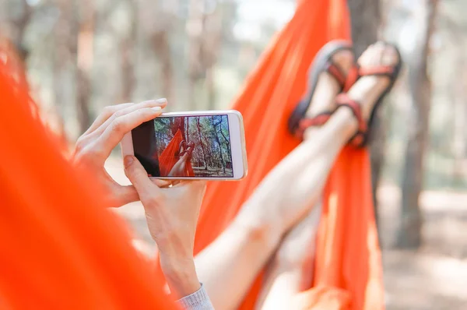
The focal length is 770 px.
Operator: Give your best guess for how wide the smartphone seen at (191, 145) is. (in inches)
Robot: 2.9 in.
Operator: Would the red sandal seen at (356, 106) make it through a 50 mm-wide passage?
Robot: No.
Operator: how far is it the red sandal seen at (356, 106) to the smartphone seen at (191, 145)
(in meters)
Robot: 0.656 m.
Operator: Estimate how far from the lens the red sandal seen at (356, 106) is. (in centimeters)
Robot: 145.0 cm.
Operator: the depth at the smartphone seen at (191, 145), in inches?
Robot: 33.9 in.
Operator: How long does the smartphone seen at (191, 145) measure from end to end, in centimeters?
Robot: 13.8 cm.
